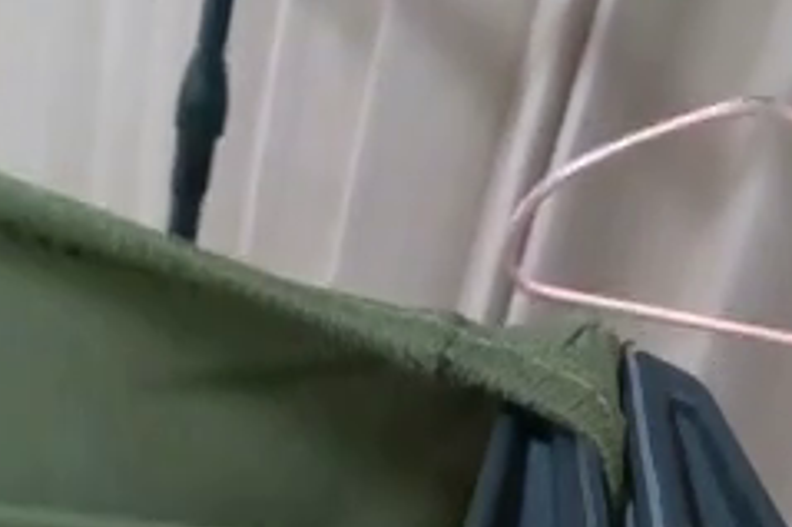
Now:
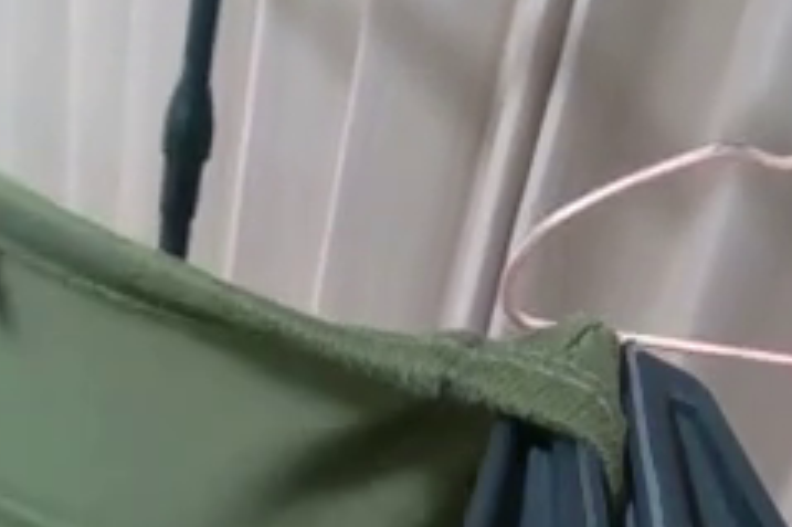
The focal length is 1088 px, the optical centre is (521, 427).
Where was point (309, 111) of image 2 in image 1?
[329, 90]
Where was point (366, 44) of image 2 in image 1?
[388, 20]
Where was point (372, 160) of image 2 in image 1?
[392, 142]
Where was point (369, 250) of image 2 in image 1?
[386, 236]
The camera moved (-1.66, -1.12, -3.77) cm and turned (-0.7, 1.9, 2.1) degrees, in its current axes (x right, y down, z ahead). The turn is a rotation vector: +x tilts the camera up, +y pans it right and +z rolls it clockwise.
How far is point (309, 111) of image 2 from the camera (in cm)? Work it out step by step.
Same point in image 1: (329, 90)
Lens distortion: small
With the camera's turn undone = (329, 90) rotated by (0.7, -1.9, -2.1) degrees = (278, 81)
Parallax in x = 278 − 309 = -31 px
Pixels from centre = 278 − 521 = -243 px
Depth = (focal length × move right − pixels from centre × move ahead) / parallax = (1088 × (-1.66) − (-243) × (-3.77)) / (-31) = (-1806.08 − 916.11) / (-31) = -2722.19 / (-31) = 87.8 cm
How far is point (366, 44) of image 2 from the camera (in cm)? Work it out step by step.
Same point in image 1: (388, 20)
Lens distortion: small
With the camera's turn undone = (388, 20) rotated by (0.7, -1.9, -2.1) degrees = (335, 9)
Parallax in y = 9 − 44 = -35 px
Pixels from centre = 9 − 427 = -418 px
Depth = (focal length × move down − pixels from centre × move ahead) / parallax = (1088 × (-1.12) − (-418) × (-3.77)) / (-35) = (-1218.56 − 1575.86) / (-35) = -2794.42 / (-35) = 79.8 cm
